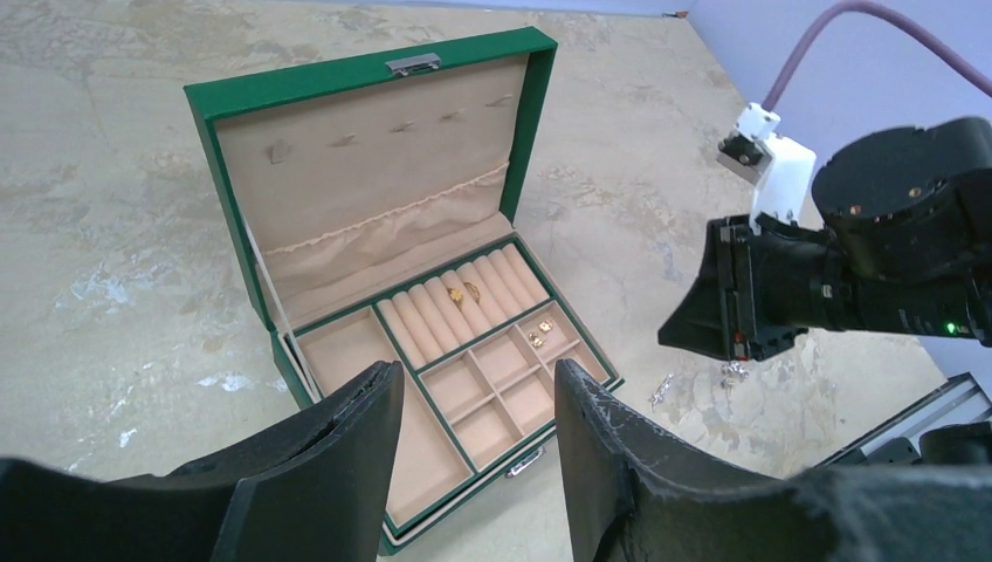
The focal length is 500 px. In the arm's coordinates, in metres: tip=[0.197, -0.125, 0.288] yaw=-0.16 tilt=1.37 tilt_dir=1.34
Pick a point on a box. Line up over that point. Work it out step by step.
Box: pixel (366, 146)
Going straight down, the gripper lands at: (377, 498)
Error right in the picture ~ -0.046 m
Error up in the picture ~ 0.181 m
Picture right, in the arm's axes = (cos(yaw), sin(yaw)) = (cos(-0.16), sin(-0.16)) = (0.987, -0.159)
Picture up, in the arm's axes = (-sin(yaw), cos(yaw)) = (0.159, 0.987)
Move = error right * picture right + error up * picture up = -0.046 * (0.987, -0.159) + 0.181 * (0.159, 0.987) = (-0.017, 0.186) m
Target = tip + move = (0.197, -0.125) + (-0.017, 0.186) = (0.180, 0.061) m
Length of the move = sqrt((-0.017)**2 + 0.186**2) = 0.187 m
Lined up before the move (within 0.02 m)? 0.187 >= 0.02, so no
